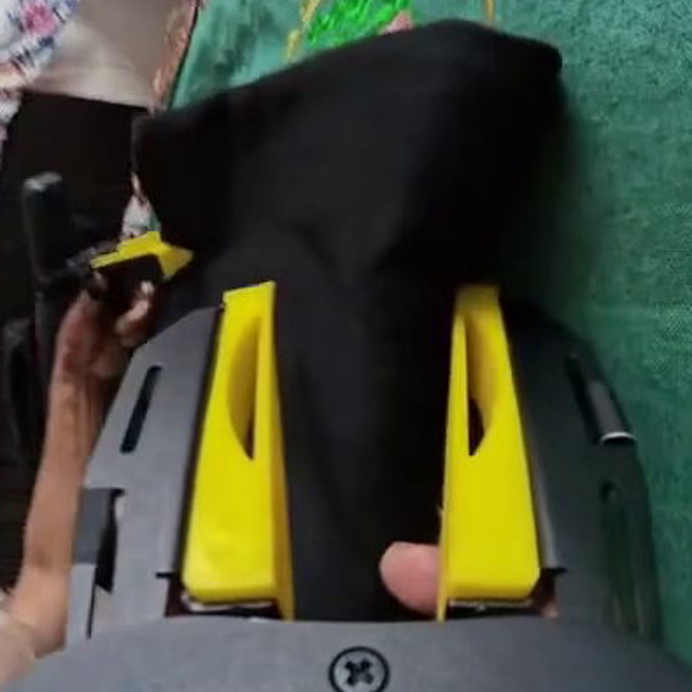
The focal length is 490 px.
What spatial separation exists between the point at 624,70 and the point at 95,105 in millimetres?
1600

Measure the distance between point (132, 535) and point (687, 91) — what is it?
14.7 centimetres

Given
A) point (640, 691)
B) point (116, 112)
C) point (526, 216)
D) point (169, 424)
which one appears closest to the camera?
point (640, 691)

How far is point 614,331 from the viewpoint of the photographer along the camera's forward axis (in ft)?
0.379

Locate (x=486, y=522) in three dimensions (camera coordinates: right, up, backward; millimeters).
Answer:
(20, -26, -68)

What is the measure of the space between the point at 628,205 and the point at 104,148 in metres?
1.574

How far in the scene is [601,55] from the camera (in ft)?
0.366

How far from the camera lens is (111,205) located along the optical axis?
137.6 cm

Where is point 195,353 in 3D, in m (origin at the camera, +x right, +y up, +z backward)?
(-0.030, -0.002, -0.097)

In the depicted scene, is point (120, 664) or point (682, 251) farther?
point (682, 251)

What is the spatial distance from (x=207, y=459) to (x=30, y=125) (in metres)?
1.604

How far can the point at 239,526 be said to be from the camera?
7.0cm

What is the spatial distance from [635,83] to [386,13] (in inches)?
5.95

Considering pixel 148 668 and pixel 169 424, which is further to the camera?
pixel 169 424

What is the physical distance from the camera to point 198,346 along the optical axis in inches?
3.89

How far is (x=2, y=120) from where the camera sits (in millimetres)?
1168

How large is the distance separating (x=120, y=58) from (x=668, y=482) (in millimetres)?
1786

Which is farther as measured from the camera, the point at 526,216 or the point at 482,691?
the point at 526,216

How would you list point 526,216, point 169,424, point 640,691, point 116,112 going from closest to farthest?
point 640,691, point 169,424, point 526,216, point 116,112

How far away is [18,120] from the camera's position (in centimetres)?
119.3

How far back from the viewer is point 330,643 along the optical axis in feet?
0.165

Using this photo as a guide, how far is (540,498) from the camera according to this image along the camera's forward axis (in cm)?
7.0

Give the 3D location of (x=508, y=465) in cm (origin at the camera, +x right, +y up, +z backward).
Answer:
(2.6, -1.9, -7.5)
